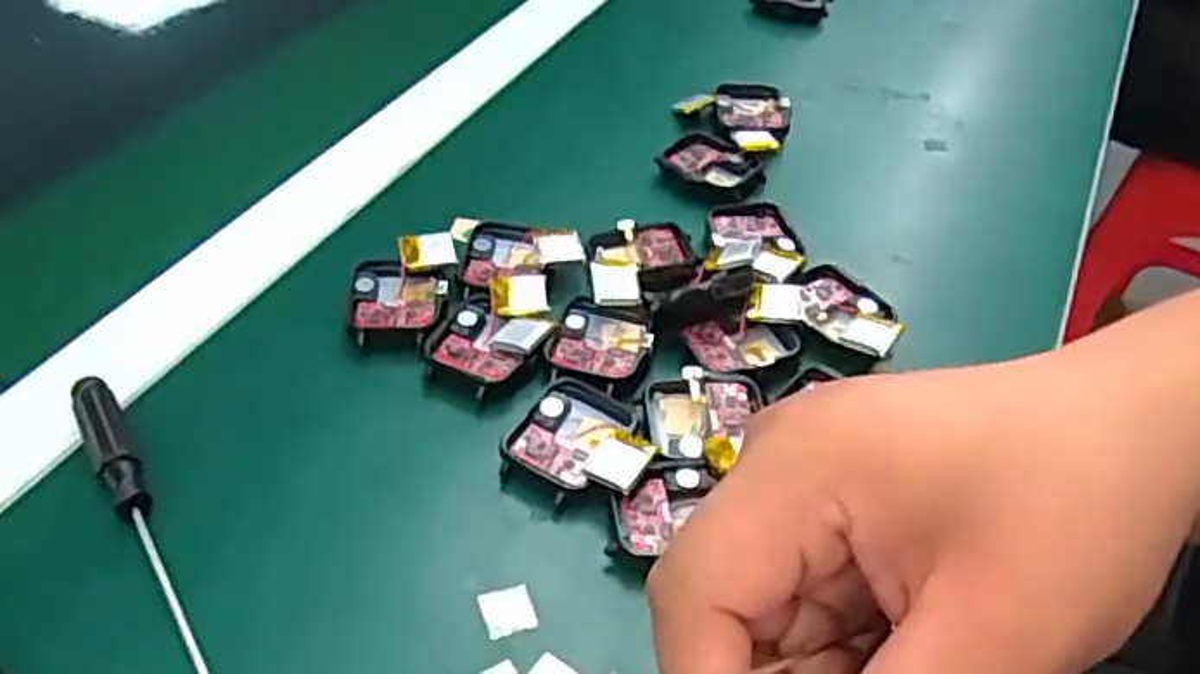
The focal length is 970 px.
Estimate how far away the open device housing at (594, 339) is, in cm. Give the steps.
Edge pixels: (556, 330), (649, 355)
Actual size ≈ 3.7 cm
Apparent size = √((649 − 556)² + (355 − 330)²) = 96 px
Depth = focal length × actual size / apparent size = 970 × 3.7 / 96 = 37.4 cm
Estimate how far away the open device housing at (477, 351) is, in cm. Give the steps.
Edge pixels: (447, 316), (511, 378)
Actual size ≈ 3.4 cm
Apparent size = √((511 − 447)² + (378 − 316)²) = 89 px
Depth = focal length × actual size / apparent size = 970 × 3.4 / 89 = 37.1 cm
